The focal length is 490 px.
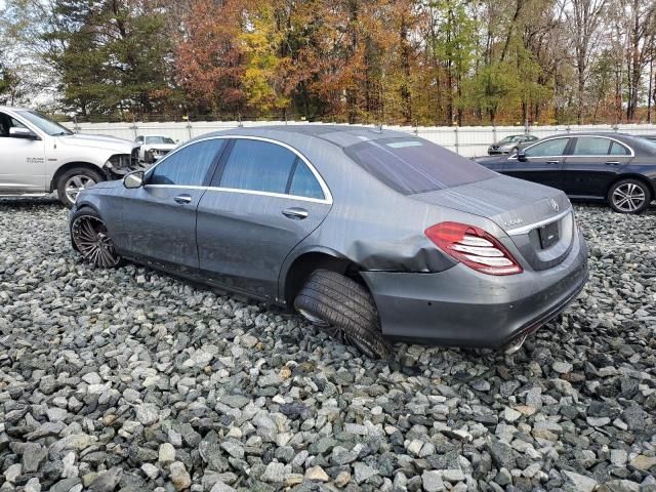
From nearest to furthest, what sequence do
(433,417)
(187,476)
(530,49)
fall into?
1. (187,476)
2. (433,417)
3. (530,49)

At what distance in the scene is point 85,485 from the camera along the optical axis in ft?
7.02

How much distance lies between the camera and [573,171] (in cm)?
861

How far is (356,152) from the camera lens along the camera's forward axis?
3217mm

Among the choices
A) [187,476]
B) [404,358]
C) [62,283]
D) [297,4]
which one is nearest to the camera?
[187,476]

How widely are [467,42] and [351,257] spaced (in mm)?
36973

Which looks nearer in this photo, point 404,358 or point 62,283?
point 404,358

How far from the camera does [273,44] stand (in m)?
29.8

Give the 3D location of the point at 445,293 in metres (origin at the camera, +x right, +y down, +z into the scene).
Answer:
(0.62, 0.25, 2.61)

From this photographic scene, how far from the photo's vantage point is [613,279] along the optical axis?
4492 mm

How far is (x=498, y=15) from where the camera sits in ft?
117

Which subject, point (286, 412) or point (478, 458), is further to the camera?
point (286, 412)

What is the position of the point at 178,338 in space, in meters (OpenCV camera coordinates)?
(-1.07, 0.66, 3.53)

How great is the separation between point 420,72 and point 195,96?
16.3 meters

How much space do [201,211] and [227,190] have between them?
0.95 feet

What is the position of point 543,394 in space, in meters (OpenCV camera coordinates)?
(1.22, 0.84, 2.79)

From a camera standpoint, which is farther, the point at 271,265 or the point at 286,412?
the point at 271,265

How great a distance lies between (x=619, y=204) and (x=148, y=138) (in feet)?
58.8

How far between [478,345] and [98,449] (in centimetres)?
198

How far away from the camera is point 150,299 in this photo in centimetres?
429

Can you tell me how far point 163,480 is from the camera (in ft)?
7.18

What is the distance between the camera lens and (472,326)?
260cm

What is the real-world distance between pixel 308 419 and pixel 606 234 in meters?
5.55
